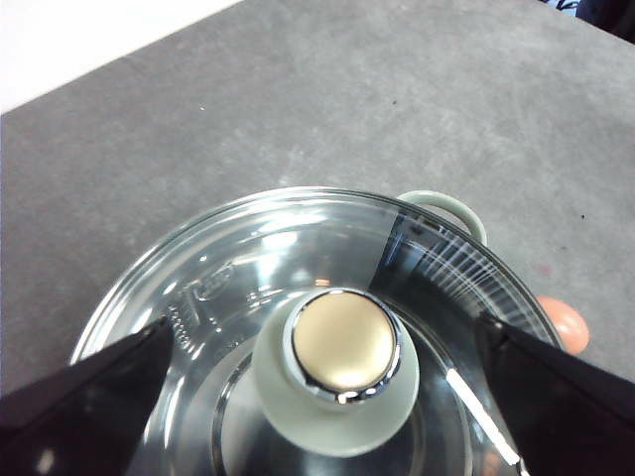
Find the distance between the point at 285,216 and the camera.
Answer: Estimated at 27.5 centimetres.
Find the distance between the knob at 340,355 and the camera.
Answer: Estimated at 16.8 centimetres.
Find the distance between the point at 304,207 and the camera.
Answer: Estimated at 27.8 centimetres.
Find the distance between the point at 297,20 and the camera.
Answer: Estimated at 63.8 centimetres.
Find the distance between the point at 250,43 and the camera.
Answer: Estimated at 59.8 centimetres.
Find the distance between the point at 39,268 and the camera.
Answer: Estimated at 39.1 centimetres.
